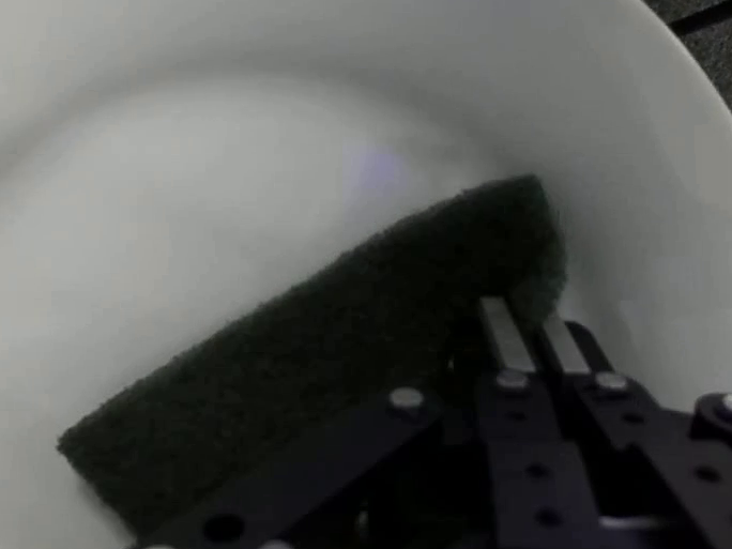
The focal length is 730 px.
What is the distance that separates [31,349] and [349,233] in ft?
0.262

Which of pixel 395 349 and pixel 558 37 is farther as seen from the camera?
pixel 395 349

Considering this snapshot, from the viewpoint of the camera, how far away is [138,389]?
0.556 feet

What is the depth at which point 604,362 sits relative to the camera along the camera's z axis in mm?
143

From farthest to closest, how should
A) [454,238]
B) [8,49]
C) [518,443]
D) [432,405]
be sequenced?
[454,238] > [8,49] > [432,405] > [518,443]

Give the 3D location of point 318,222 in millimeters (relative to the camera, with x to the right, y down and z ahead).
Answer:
(-11, -12, 170)

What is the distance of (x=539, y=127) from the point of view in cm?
15.9

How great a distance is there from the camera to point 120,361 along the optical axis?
17.4 cm

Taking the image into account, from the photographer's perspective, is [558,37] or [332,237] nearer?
[558,37]

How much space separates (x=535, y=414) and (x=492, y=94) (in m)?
0.073

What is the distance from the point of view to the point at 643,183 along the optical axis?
158mm

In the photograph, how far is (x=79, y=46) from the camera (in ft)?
0.485

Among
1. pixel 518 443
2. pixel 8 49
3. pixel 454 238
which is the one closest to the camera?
pixel 518 443

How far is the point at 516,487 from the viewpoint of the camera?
0.303 feet

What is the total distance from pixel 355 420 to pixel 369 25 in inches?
3.23

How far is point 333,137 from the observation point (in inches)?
6.48

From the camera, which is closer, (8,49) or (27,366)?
(8,49)

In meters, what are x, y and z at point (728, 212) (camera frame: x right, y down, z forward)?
(0.077, -0.013, 0.157)

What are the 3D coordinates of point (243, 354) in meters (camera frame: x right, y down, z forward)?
(-0.028, 0.019, 0.169)

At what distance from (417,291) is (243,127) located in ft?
0.177

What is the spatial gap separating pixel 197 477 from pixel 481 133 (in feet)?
0.338

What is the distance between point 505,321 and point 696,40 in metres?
1.031

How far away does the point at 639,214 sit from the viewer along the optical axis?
16.1 centimetres
